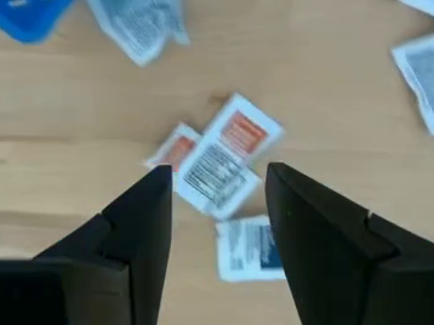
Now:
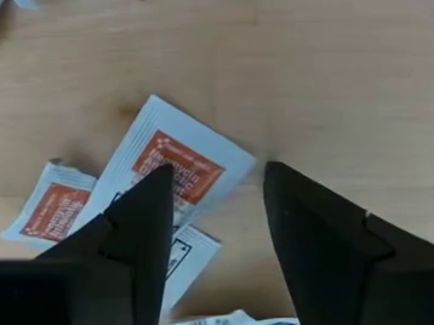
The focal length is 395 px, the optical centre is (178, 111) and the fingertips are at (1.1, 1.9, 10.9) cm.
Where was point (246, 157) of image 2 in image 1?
[278, 129]
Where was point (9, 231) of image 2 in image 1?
[149, 160]
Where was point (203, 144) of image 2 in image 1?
[259, 120]
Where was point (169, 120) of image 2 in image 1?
[243, 106]
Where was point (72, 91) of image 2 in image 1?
[192, 86]
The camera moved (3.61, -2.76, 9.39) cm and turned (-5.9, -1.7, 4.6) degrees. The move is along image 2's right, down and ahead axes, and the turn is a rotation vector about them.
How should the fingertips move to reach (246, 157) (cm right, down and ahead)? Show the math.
In image 1: (278, 129)
Lens distortion: small
With the camera's turn undone = (278, 129) rotated by (5.9, 1.7, -4.6) degrees = (290, 80)
Disparity in y = 80 − 157 = -77 px
Pixels from centre = 80 − 111 = -31 px
Depth = (focal length × move down − pixels from centre × move ahead) ÷ disparity = (395 × (-2.76) − (-31) × 9.39) ÷ (-77) = (-1090.2 − (-291.09)) ÷ (-77) = -799.11 ÷ (-77) = 10.4 cm
Right of the camera = (x − centre x) × depth ÷ focal length = (246 − 178) × 10.4 ÷ 395 = 1.8 cm
Down from the camera = (y − centre y) × depth ÷ focal length = (157 − 111) × 10.4 ÷ 395 = 1.2 cm
Offset = (right, down, depth) − fingertips = (1.8, 1.2, 10.4) − (1.1, 1.9, 10.9) = (0.7, -0.7, -0.5) cm
Is that point where the fingertips would close? yes
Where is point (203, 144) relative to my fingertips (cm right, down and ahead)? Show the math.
In image 1: (259, 120)
Lens distortion: small
With the camera's turn undone = (259, 120) rotated by (5.9, 1.7, -4.6) degrees = (270, 72)
Disparity in y = 72 − 144 = -72 px
Pixels from centre = 72 − 111 = -39 px
Depth = (focal length × move down − pixels from centre × move ahead) ÷ disparity = (395 × (-2.76) − (-39) × 9.39) ÷ (-72) = (-1090.2 − (-366.21)) ÷ (-72) = -723.99 ÷ (-72) = 10.1 cm
Right of the camera = (x − centre x) × depth ÷ focal length = (203 − 178) × 10.1 ÷ 395 = 0.6 cm
Down from the camera = (y − centre y) × depth ÷ focal length = (144 − 111) × 10.1 ÷ 395 = 0.8 cm
Offset = (right, down, depth) − fingertips = (0.6, 0.8, 10.1) − (1.1, 1.9, 10.9) = (-0.5, -1.1, -0.8) cm
Is that point where the fingertips would close? maybe
